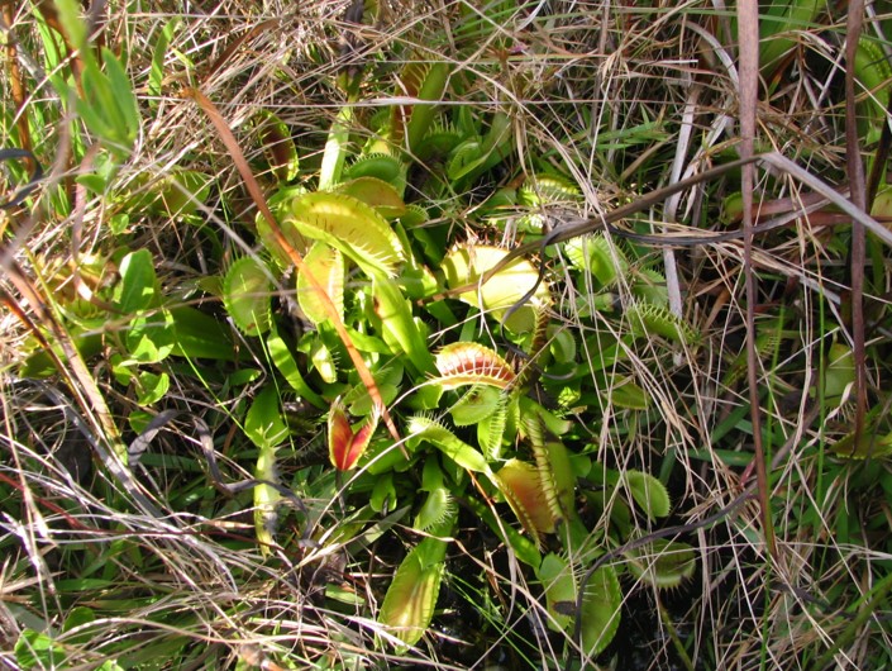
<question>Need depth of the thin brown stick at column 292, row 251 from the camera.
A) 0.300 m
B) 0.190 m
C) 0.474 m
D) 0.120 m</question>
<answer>A</answer>
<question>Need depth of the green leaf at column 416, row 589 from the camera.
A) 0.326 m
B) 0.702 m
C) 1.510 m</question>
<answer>A</answer>
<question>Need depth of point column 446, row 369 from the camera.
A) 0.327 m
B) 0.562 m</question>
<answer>A</answer>
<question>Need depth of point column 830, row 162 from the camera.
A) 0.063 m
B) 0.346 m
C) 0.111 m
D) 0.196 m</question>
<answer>B</answer>
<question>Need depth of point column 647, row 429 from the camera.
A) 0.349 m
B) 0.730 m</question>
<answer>A</answer>
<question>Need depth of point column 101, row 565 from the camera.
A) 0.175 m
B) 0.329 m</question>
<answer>B</answer>
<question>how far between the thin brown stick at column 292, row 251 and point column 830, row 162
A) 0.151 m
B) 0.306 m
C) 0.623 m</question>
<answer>A</answer>
